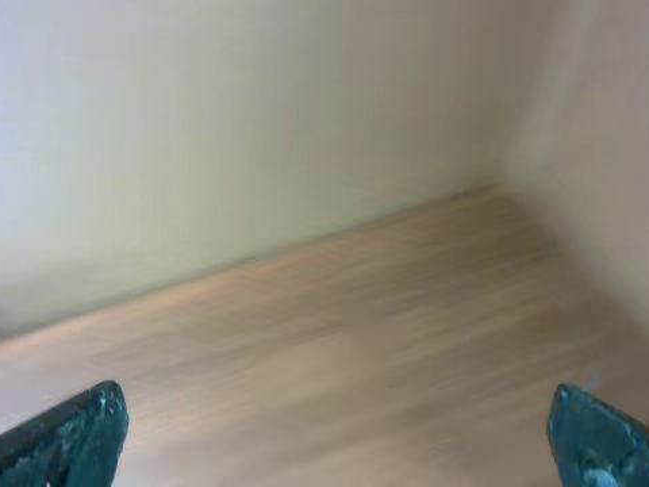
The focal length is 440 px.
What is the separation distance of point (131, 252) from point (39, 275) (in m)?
0.092

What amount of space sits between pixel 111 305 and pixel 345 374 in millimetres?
287

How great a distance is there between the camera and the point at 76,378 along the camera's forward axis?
18.03 inches

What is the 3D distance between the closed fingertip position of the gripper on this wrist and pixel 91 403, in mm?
48

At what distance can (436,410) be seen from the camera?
1.333 feet

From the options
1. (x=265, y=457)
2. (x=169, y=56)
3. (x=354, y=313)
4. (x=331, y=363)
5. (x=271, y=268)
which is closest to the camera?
(x=169, y=56)

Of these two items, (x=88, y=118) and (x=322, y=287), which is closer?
(x=88, y=118)

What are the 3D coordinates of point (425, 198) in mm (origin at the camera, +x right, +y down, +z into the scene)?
(135, -61, 583)

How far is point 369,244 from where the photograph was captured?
21.57 inches

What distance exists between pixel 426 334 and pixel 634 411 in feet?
0.654

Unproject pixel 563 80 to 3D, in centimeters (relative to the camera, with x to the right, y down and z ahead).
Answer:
(27.2, -18.5, 48.6)

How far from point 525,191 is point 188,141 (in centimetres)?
43.7

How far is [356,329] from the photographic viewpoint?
18.48 inches

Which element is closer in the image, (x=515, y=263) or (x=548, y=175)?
(x=515, y=263)

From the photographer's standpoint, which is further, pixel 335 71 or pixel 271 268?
pixel 271 268

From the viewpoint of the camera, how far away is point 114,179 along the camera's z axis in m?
0.413

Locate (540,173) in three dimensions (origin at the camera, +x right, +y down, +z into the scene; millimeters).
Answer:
(286, -92, 569)

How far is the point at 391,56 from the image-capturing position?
0.416 m

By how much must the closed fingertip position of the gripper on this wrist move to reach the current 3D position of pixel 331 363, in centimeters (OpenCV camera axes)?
(0.5, 8.7, 35.2)

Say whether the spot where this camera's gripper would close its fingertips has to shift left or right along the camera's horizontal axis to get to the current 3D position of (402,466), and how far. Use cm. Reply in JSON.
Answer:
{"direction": "right", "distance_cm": 6.5}

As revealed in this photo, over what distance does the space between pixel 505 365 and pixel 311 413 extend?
19.6 cm

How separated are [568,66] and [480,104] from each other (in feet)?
0.328

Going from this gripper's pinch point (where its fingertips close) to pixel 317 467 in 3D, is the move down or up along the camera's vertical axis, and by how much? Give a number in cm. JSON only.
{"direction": "down", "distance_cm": 16.1}

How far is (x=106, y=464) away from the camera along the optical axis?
0.289ft

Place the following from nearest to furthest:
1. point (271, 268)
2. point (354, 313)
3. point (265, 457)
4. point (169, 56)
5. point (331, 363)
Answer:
point (169, 56)
point (265, 457)
point (331, 363)
point (354, 313)
point (271, 268)

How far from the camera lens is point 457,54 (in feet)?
1.447

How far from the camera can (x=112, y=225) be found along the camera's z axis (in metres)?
0.450
